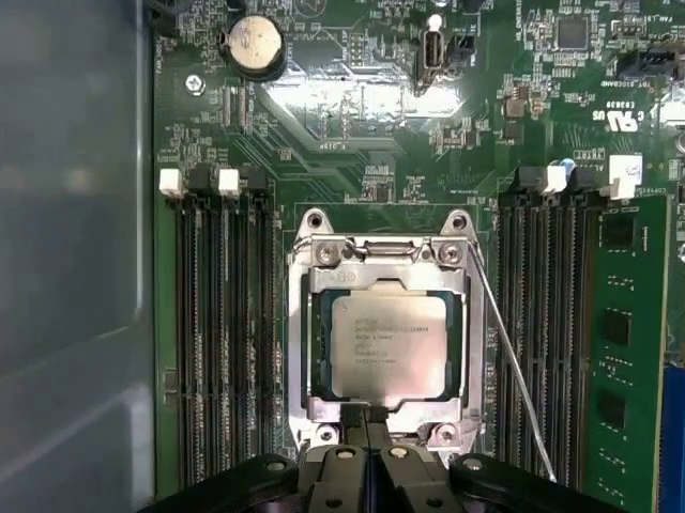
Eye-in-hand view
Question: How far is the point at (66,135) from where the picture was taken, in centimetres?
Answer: 11.5cm

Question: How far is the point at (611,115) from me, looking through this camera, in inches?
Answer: 6.5in

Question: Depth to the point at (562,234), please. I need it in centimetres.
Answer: 16.3cm

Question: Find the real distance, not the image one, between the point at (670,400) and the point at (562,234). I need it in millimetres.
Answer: 78mm

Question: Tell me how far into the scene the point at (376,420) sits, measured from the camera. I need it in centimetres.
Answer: 15.0cm

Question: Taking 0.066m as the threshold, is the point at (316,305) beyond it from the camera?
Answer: yes

